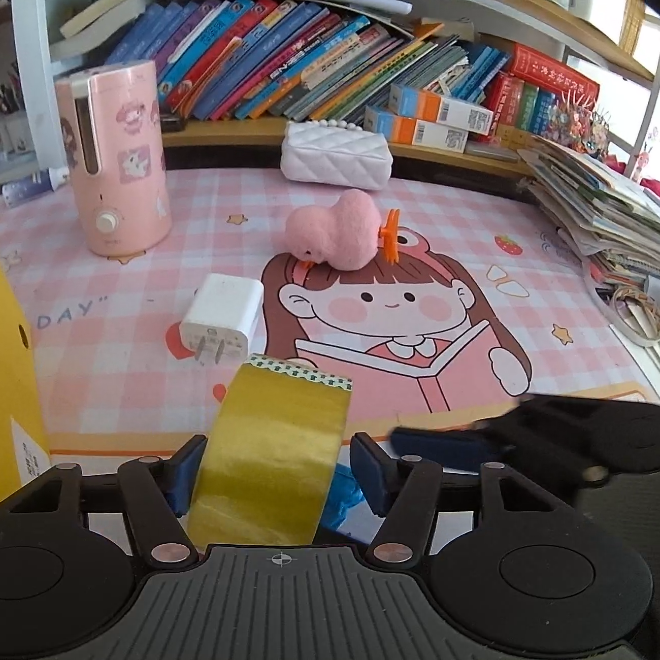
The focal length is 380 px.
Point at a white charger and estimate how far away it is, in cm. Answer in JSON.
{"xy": [224, 318], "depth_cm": 22.9}
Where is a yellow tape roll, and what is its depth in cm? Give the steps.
Location: (274, 452)
Edges: (207, 443), (332, 479)
Size in pixels = sqrt((332 - 207)^2 + (479 - 443)^2) = 130 px
Actual size ≈ 4.1 cm
Distance = focal length * actual size / size in pixels = 380 * 4.1 / 130 = 12.0 cm
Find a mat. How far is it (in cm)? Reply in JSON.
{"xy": [120, 325], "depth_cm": 25.6}
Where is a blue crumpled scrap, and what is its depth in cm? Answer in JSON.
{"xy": [340, 500], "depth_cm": 15.1}
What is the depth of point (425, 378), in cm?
24.1
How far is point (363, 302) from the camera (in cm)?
28.6
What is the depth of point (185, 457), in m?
0.11
